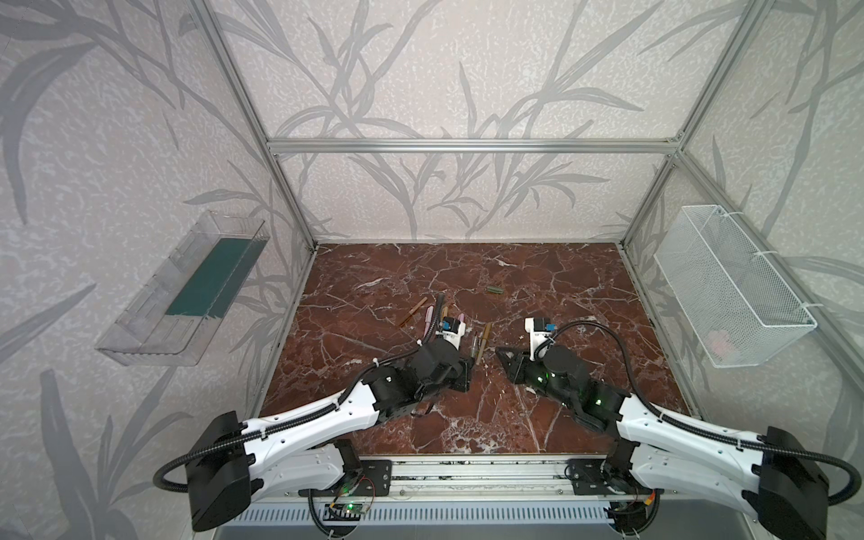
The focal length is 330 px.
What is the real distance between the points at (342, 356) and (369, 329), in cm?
11.0
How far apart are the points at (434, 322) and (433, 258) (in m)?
0.634
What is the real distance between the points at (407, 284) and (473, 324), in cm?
26.9
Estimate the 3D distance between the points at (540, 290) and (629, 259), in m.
0.420
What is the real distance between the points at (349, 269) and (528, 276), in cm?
62.2
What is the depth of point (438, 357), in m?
0.559
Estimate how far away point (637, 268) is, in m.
1.223
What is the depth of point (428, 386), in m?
0.604
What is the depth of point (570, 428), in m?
0.827
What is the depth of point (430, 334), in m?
0.574
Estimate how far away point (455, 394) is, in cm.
88.1
